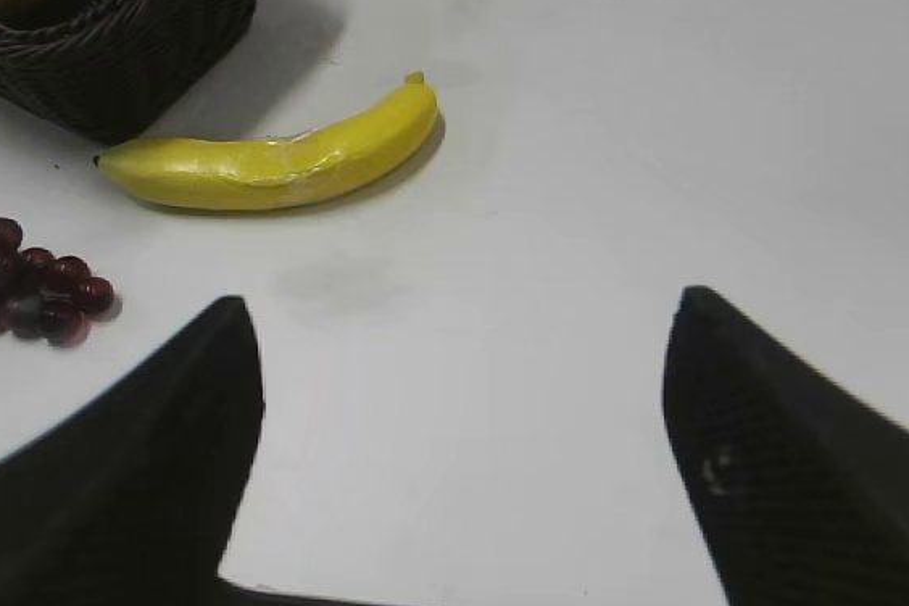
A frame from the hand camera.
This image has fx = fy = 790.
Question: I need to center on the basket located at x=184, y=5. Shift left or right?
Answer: left

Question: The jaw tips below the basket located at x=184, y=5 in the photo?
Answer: Yes

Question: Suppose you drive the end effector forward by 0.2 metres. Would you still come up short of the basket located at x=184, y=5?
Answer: Yes

